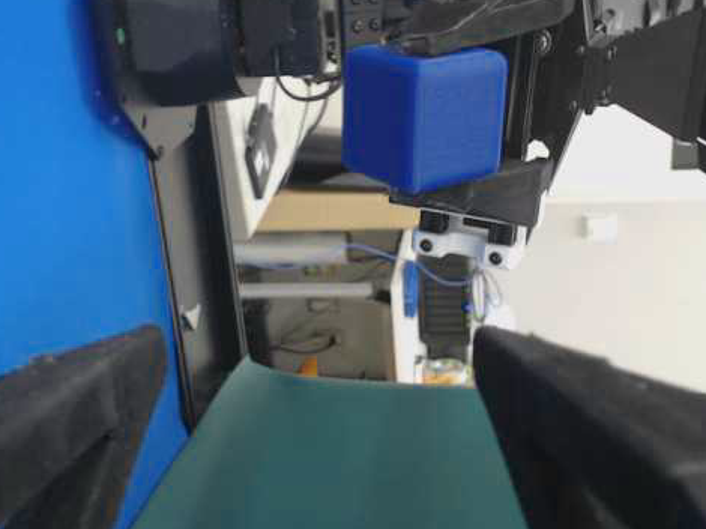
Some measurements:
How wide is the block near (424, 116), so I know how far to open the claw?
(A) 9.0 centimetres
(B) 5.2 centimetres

(B)

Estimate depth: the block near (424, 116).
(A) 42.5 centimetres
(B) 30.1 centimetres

(B)

